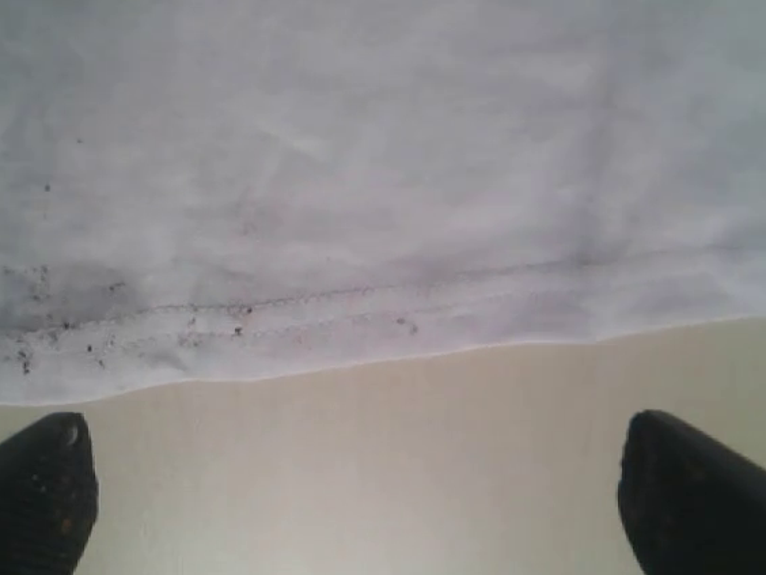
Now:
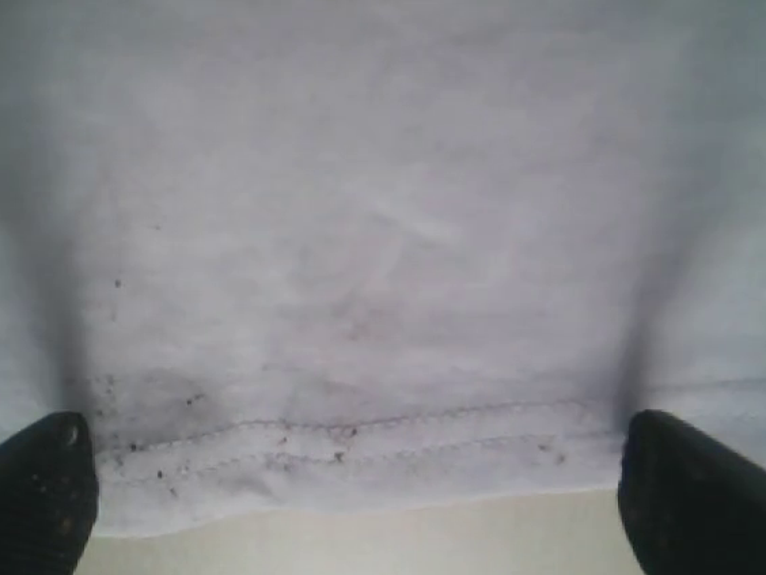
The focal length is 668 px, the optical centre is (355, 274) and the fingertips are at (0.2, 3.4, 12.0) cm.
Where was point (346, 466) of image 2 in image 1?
[244, 339]
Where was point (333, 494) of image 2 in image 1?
[235, 362]
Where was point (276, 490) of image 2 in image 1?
[188, 363]
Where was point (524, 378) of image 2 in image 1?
[384, 265]
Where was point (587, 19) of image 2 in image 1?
out of view
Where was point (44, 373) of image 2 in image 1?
out of view
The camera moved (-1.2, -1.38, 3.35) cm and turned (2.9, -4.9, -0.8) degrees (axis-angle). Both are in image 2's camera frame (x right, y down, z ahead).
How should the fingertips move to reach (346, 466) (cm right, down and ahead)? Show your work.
In image 1: (244, 339)
Lens distortion: small
Without the rotation = (244, 339) rotated by (-2.9, 4.9, 0.8) degrees = (300, 371)
Shift in y = 371 - 466 = -95 px
Pixels from centre = 371 - 274 = 97 px
Depth = (focal length * move down - pixels from centre * move ahead) / shift = (668 * (-1.38) - 97 * 3.35) / (-95) = (-921.84 - 324.95) / (-95) = -1246.79 / (-95) = 13.1 cm
Right of the camera = (x - centre x) * depth / focal length = (346 - 355) * 13.1 / 668 = -0.2 cm
Down from the camera = (y - centre y) * depth / focal length = (466 - 274) * 13.1 / 668 = 3.8 cm
From the fingertips = (right, down, depth) - fingertips = (-0.2, 3.8, 13.1) - (0.2, 3.4, 12.0) = (-0.4, 0.4, 1.1) cm
Between the fingers? maybe
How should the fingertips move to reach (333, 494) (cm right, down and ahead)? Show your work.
In image 1: (235, 362)
Lens distortion: small
Without the rotation = (235, 362) rotated by (-2.9, 4.9, 0.8) degrees = (291, 394)
Shift in y = 394 - 494 = -100 px
Pixels from centre = 394 - 274 = 120 px
Depth = (focal length * move down - pixels from centre * move ahead) / shift = (668 * (-1.38) - 120 * 3.35) / (-100) = (-921.84 - 402) / (-100) = -1323.84 / (-100) = 13.2 cm
Right of the camera = (x - centre x) * depth / focal length = (333 - 355) * 13.2 / 668 = -0.4 cm
Down from the camera = (y - centre y) * depth / focal length = (494 - 274) * 13.2 / 668 = 4.3 cm
From the fingertips = (right, down, depth) - fingertips = (-0.4, 4.3, 13.2) - (0.2, 3.4, 12.0) = (-0.6, 0.9, 1.2) cm
Between the fingers? maybe
